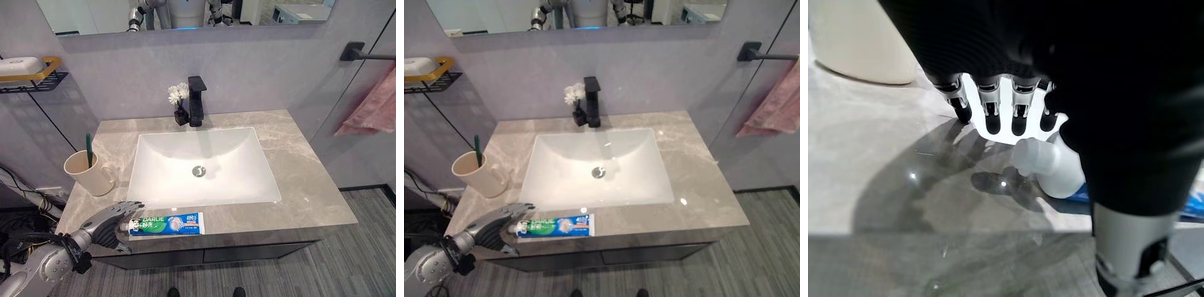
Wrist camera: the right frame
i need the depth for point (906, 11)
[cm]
6.6
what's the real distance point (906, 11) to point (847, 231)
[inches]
4.7
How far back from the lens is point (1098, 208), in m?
0.064
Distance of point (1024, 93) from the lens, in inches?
5.8
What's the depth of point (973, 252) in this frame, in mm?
146
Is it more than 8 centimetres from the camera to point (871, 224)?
yep
